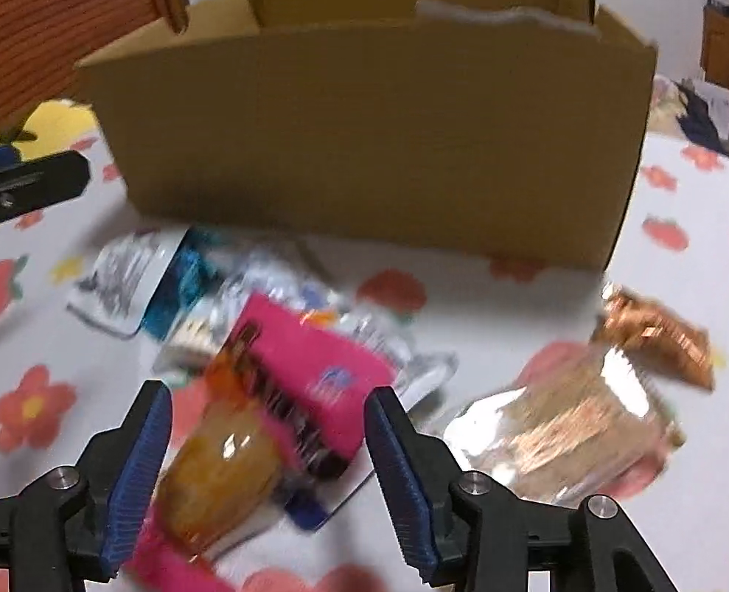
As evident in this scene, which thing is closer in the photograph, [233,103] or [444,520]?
[444,520]

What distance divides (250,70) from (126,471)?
178 millimetres

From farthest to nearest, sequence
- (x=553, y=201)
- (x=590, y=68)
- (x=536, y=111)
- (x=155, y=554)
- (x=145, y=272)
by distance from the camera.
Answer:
1. (x=145, y=272)
2. (x=553, y=201)
3. (x=536, y=111)
4. (x=590, y=68)
5. (x=155, y=554)

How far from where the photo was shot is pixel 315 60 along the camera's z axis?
17.7cm

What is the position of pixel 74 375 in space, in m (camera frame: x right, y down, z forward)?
(-0.146, 0.043, 0.196)

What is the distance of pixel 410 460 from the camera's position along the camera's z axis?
0.089 metres

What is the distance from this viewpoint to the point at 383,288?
0.230m

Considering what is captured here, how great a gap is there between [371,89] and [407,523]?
16.7 centimetres

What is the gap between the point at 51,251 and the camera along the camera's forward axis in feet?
0.901

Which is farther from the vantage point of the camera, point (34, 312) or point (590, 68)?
point (34, 312)

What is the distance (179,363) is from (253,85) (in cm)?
13.8

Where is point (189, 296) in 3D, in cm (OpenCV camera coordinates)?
(-9.2, 0.0, 22.8)

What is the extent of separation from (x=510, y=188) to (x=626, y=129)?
2.52 inches

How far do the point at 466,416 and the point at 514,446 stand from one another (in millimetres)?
21

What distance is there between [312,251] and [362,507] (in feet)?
0.477

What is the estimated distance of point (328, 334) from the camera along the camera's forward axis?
154 millimetres

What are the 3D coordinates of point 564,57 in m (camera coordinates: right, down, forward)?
(0.084, -0.090, 0.150)

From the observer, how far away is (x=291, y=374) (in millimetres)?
148

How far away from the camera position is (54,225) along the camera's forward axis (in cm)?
30.0

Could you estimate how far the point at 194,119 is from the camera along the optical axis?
21.5cm

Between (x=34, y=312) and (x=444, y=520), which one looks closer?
(x=444, y=520)

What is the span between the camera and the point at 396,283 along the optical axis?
23.2cm

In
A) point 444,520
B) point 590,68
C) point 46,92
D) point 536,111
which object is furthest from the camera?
point 46,92
